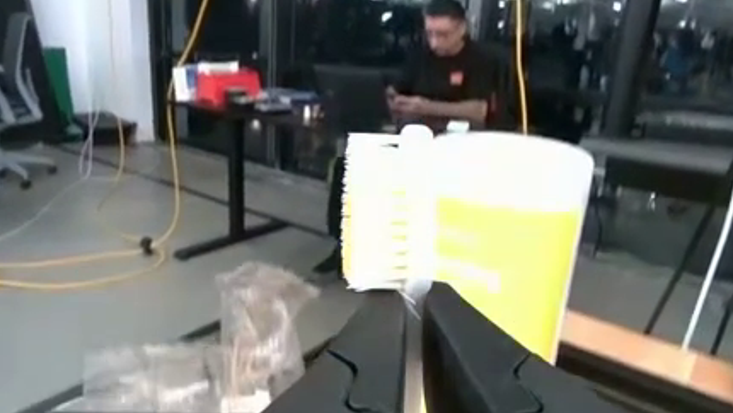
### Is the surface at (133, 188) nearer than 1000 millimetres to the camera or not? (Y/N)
N

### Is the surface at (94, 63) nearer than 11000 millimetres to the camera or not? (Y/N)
Y

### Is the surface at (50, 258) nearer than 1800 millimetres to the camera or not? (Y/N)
N

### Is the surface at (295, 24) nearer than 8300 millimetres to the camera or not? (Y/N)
Y

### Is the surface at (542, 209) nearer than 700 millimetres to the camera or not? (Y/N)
Y

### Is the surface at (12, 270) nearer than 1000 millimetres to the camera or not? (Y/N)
N

